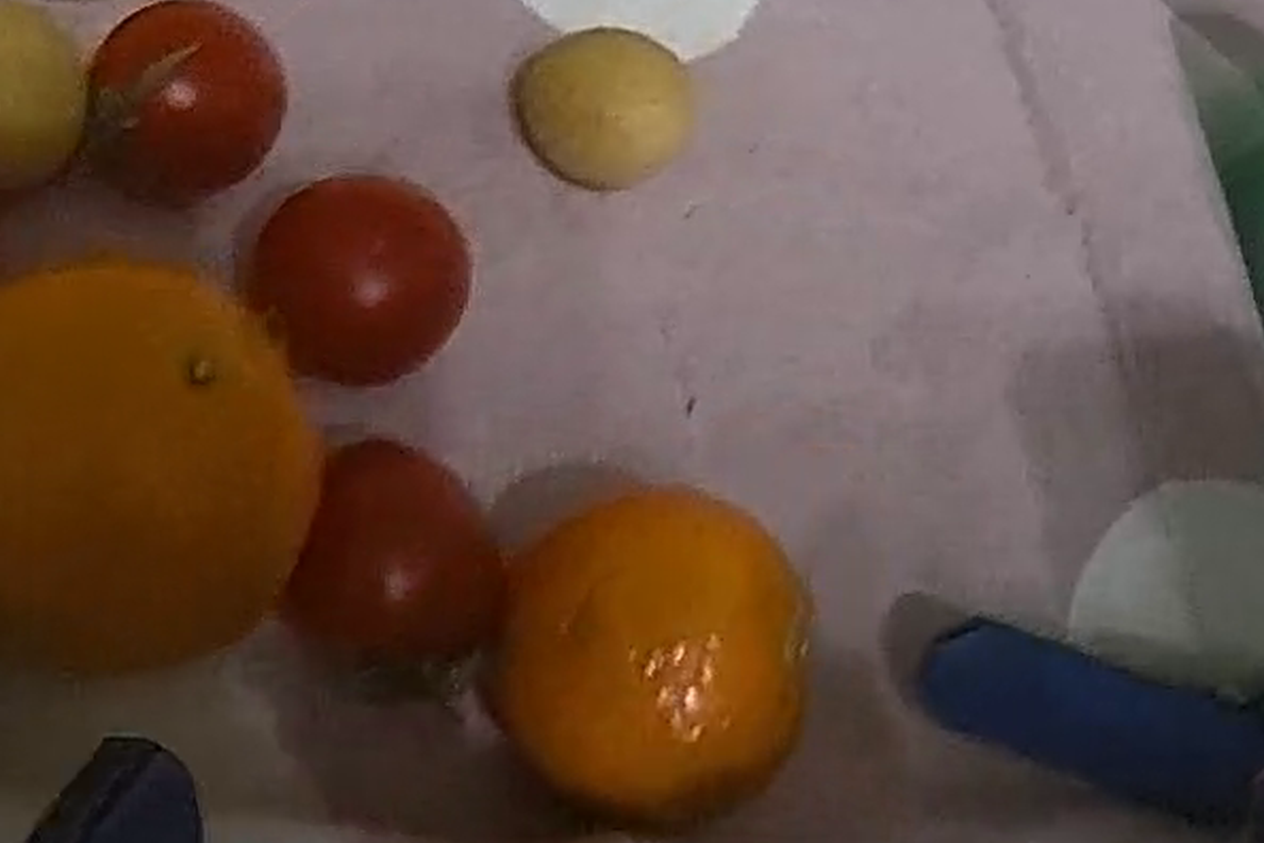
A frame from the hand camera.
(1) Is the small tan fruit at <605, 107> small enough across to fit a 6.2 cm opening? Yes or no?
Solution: yes
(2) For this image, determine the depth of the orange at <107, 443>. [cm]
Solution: I'd say 11.5 cm.
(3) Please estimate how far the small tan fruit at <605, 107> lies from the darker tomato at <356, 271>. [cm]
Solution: I'd say 5.7 cm.
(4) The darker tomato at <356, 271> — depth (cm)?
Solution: Its depth is about 16.1 cm.
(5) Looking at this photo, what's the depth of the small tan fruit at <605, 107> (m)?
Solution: About 0.201 m.
